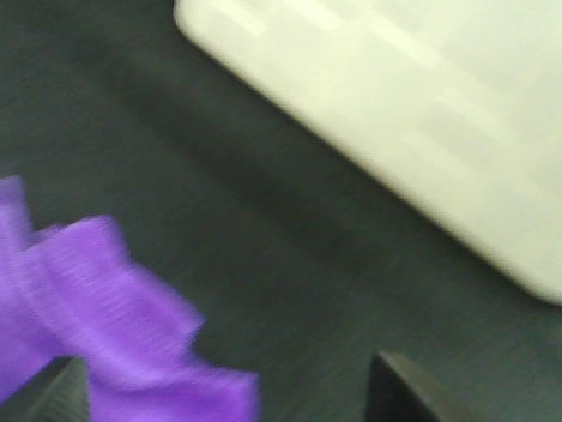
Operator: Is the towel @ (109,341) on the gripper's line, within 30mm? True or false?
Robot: false
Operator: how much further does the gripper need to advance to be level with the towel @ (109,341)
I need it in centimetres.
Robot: 9.6cm
